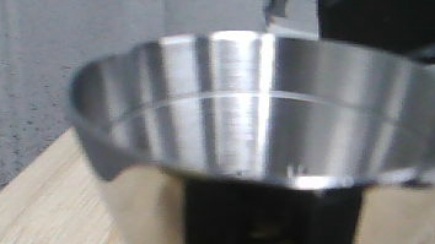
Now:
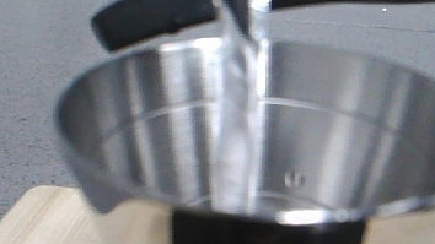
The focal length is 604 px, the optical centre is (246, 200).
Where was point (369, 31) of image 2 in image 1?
hidden
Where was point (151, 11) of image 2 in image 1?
moved
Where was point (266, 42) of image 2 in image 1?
moved
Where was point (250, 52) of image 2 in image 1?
moved
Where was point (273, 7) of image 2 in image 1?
moved
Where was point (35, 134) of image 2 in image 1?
hidden
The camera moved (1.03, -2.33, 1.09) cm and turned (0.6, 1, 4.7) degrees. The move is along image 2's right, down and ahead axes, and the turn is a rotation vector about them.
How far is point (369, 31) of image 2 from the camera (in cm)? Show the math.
Same point in image 1: hidden, so can't triangulate
Estimated depth ≈ 67.3 cm
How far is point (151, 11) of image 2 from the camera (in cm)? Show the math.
Same point in image 1: it moved, so can't triangulate
Estimated depth ≈ 9.0 cm
